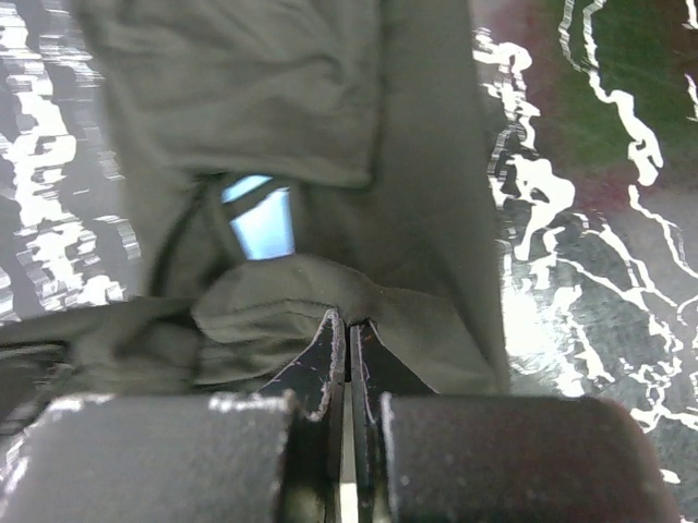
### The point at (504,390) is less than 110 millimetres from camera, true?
no

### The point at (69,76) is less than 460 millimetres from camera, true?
yes

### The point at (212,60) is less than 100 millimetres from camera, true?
no

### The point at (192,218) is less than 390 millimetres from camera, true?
yes

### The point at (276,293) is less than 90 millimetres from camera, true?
no

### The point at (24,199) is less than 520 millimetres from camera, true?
yes

